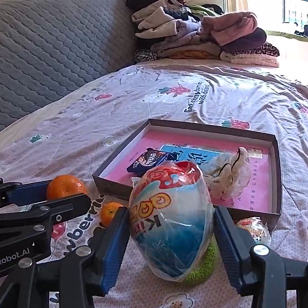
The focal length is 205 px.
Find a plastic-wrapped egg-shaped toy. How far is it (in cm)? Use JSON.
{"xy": [172, 219], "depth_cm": 9.2}
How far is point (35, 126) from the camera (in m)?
0.55
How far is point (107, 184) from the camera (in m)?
0.32
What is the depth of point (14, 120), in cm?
61.1
